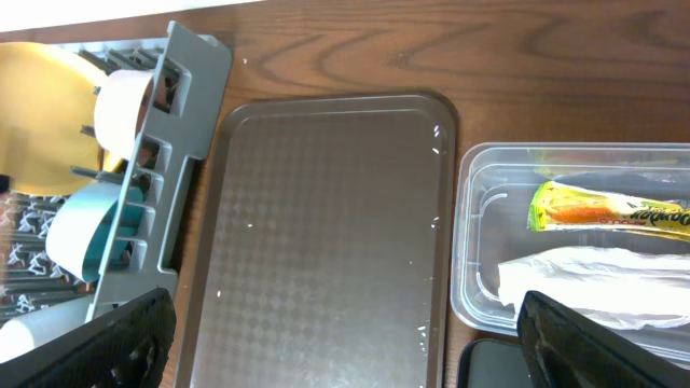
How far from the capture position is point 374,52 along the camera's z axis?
1.366 feet

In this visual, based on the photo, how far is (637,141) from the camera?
0.306 meters

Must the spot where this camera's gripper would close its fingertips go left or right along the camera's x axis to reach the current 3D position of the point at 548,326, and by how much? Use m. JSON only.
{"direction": "right", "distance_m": 0.049}

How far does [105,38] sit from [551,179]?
71.3 cm

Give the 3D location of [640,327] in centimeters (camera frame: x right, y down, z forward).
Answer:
(23.2, 10.5, 26.9)

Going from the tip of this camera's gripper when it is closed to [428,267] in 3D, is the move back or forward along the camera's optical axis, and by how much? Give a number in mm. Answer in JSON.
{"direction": "forward", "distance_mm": 250}

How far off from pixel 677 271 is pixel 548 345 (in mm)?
280

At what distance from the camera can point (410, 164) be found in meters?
0.373

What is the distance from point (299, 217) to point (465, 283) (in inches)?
7.53

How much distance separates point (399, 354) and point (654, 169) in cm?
27.6

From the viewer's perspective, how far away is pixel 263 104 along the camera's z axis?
45.4 cm

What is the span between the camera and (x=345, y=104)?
0.413 meters

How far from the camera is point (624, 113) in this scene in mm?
315

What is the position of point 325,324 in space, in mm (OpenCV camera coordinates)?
(-18, 140, 369)

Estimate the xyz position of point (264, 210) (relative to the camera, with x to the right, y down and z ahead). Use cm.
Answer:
(-9.3, 2.2, 42.2)

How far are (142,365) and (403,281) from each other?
0.964 ft

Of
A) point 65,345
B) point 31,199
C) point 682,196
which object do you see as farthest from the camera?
point 31,199

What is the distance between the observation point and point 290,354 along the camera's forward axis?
0.376 m

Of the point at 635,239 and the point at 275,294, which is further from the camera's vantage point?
the point at 275,294

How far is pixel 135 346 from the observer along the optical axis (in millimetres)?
78

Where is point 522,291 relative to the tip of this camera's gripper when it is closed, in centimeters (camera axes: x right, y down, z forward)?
(15.1, 4.8, 19.5)

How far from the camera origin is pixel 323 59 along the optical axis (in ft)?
1.440

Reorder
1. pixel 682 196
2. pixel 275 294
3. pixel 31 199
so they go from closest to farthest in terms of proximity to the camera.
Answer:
pixel 682 196
pixel 275 294
pixel 31 199

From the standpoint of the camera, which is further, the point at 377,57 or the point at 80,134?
the point at 80,134

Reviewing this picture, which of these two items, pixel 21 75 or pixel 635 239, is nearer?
pixel 635 239

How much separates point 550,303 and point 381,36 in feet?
1.304

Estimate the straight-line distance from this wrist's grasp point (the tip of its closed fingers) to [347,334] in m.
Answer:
0.287
